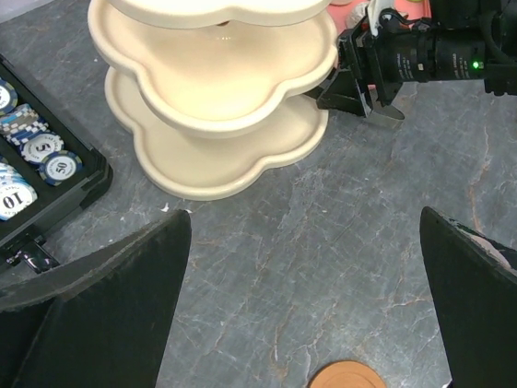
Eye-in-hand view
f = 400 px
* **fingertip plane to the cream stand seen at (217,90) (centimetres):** 21.7
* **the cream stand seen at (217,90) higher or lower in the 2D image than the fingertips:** higher
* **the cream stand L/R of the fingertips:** left
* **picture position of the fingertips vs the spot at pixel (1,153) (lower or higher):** lower
